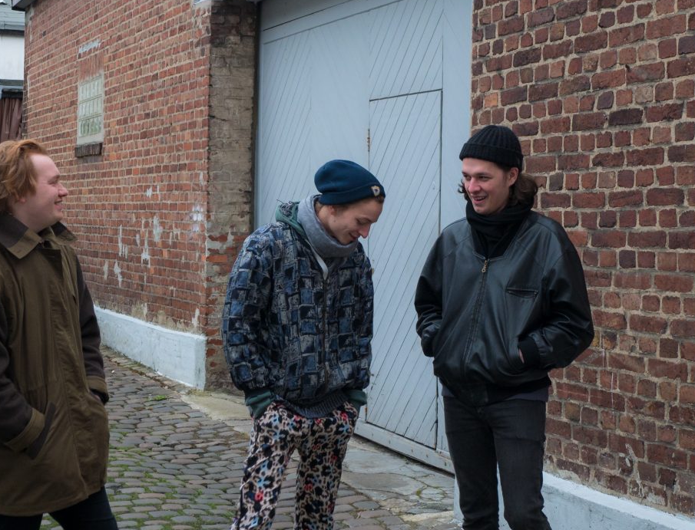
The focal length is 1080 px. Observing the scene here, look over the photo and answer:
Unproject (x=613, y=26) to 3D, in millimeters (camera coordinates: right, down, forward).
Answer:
(1198, -1076, 4952)

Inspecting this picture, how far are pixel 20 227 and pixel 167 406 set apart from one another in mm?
5832

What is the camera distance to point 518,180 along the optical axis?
3.95 metres

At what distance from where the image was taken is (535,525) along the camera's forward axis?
150 inches

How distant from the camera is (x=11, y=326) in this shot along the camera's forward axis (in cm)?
325

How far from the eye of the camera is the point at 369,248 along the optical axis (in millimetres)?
7806

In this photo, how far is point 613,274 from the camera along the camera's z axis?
16.3ft

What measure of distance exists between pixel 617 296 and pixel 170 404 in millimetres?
5043

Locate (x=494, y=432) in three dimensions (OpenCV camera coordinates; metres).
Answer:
(0.53, 0.60, 3.91)

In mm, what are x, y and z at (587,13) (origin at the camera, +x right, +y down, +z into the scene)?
(1117, -1173, 5112)

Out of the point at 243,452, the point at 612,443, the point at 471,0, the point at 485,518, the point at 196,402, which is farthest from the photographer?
the point at 196,402

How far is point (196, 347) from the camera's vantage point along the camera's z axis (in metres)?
9.66

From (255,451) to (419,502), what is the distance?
8.31 feet

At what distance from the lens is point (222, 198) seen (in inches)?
373

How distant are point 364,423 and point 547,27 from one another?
11.5 feet

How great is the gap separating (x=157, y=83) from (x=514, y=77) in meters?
5.63

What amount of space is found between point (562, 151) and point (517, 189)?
56.4 inches

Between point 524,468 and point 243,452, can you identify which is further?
point 243,452

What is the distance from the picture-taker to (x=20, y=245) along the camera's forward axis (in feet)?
10.8

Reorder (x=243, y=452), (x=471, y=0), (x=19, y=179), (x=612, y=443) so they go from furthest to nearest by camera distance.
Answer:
1. (x=243, y=452)
2. (x=471, y=0)
3. (x=612, y=443)
4. (x=19, y=179)

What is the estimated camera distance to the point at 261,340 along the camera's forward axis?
3929 millimetres

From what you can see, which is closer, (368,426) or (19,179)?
(19,179)

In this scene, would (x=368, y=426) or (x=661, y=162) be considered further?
(x=368, y=426)
